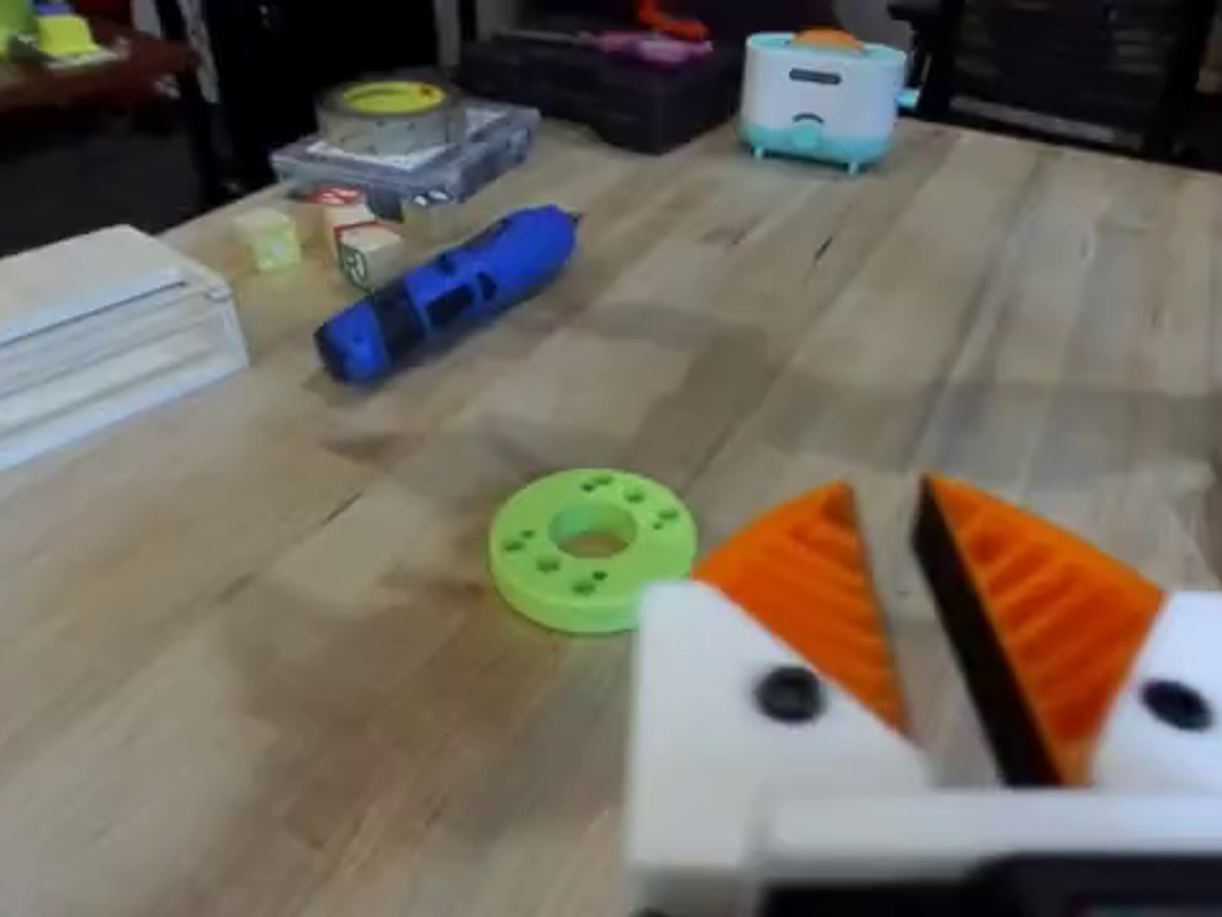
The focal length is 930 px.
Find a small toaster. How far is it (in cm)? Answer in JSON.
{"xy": [826, 98], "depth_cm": 76.7}
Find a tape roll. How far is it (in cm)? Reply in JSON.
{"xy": [388, 108], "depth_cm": 70.3}
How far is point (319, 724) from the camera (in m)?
0.336
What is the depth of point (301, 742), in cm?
33.0
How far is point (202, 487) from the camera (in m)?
0.439
